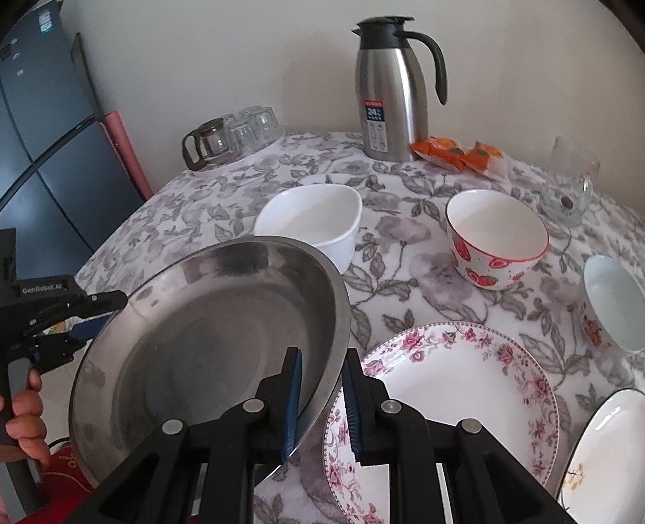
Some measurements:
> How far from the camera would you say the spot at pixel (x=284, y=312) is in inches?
7.3 inches
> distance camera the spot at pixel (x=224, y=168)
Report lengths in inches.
22.0 inches
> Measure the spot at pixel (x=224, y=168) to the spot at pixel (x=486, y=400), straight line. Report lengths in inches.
24.5 inches
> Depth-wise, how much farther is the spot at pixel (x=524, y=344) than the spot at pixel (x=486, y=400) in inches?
1.0 inches
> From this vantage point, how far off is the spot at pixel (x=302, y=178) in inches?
17.7 inches
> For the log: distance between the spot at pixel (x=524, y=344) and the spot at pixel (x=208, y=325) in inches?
11.1 inches
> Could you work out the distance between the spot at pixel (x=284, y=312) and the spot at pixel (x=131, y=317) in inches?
6.2 inches
